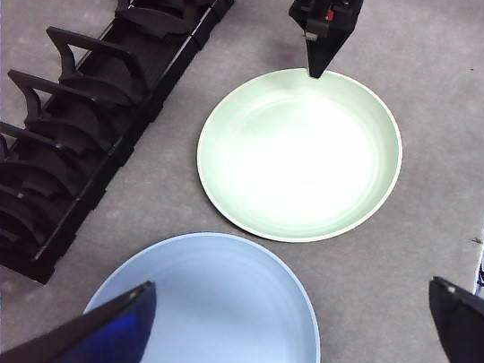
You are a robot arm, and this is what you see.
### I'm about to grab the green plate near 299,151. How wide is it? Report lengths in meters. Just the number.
0.20

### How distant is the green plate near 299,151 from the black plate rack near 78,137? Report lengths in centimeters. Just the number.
23

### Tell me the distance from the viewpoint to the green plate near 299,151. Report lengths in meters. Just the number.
0.42

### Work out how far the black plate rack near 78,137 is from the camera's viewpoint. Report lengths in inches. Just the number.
16

